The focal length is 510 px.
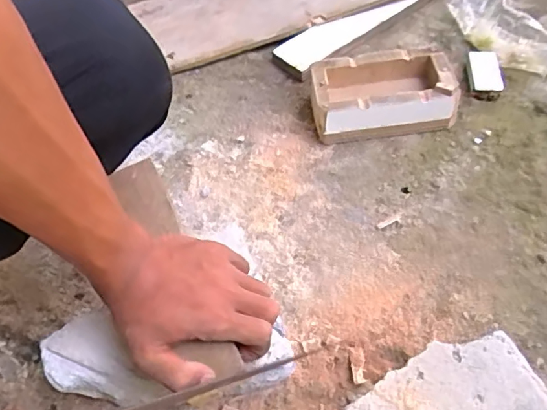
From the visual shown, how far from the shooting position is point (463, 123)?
0.632 meters

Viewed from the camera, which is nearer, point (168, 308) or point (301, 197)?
point (168, 308)

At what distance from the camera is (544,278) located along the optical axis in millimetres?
512

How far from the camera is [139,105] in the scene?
0.334 m

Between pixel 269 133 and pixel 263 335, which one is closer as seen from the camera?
pixel 263 335

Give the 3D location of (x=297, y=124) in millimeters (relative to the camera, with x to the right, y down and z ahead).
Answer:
(31, -104, 653)

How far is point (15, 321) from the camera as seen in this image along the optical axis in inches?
20.83

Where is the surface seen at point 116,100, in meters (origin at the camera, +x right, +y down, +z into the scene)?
(-0.100, -0.067, 0.325)

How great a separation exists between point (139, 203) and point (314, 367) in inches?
8.83

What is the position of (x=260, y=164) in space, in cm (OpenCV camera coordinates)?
(-1.6, -4.9, 61.8)

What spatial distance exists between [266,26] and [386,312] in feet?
1.489

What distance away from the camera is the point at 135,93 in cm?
33.1

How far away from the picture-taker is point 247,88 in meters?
0.707

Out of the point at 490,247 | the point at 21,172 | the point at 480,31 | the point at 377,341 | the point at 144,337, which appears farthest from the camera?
the point at 480,31

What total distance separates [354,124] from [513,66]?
0.852 ft

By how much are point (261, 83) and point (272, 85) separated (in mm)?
19

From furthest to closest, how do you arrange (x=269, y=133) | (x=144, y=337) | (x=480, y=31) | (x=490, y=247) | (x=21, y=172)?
(x=480, y=31)
(x=269, y=133)
(x=490, y=247)
(x=144, y=337)
(x=21, y=172)

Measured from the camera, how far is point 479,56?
69.3cm

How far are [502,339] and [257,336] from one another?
0.643 feet

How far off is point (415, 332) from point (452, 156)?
226 millimetres

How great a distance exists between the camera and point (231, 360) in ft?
1.277

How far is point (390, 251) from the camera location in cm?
53.4
